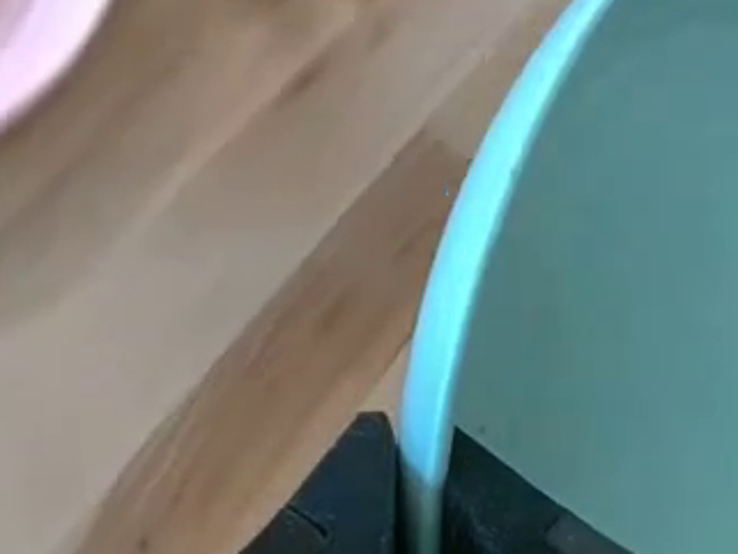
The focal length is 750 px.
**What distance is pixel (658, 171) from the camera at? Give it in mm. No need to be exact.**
Roughly 134 millimeters

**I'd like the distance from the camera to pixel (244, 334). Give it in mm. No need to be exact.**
Roughly 229 millimeters

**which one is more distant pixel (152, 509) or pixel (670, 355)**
Pixel (152, 509)

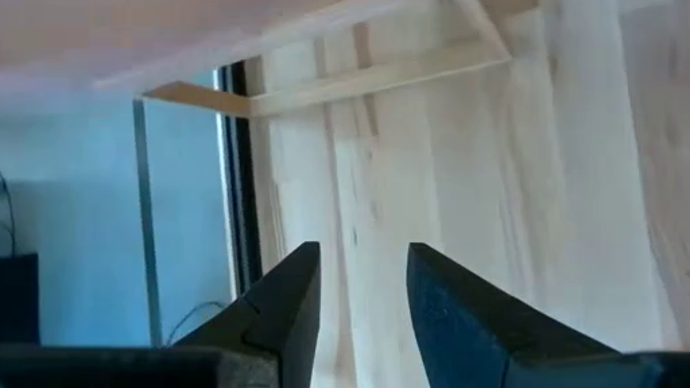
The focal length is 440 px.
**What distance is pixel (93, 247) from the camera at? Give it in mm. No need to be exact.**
Roughly 2021 millimeters

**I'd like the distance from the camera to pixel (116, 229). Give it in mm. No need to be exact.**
Roughly 1938 millimeters

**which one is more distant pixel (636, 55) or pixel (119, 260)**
Pixel (119, 260)

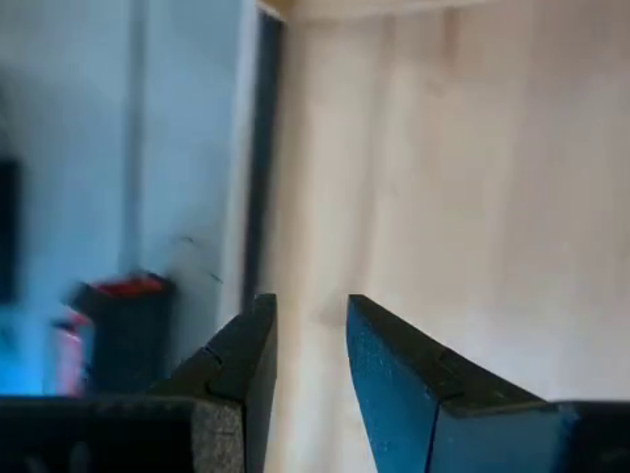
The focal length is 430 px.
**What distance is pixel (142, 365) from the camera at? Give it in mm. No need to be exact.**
Roughly 1560 millimeters

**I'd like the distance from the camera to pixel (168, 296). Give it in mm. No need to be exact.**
Roughly 1609 millimeters

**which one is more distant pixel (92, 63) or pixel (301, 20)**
Pixel (92, 63)

